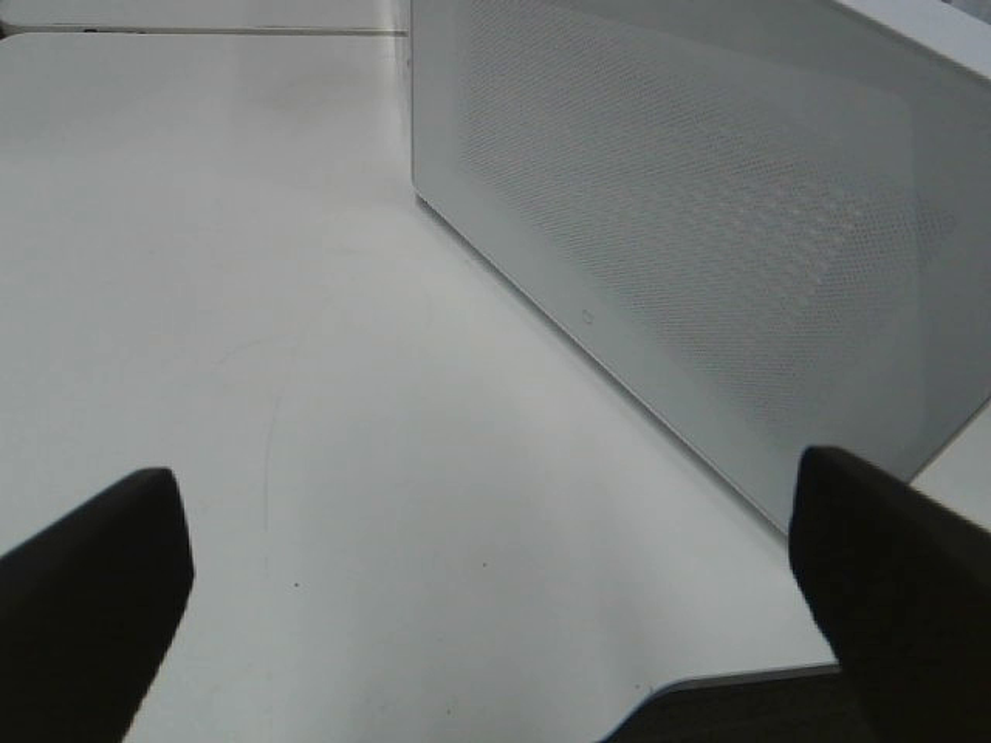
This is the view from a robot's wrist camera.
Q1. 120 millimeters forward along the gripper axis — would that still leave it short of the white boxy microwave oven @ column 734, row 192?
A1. Yes.

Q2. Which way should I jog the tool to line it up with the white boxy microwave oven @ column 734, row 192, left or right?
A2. Right.

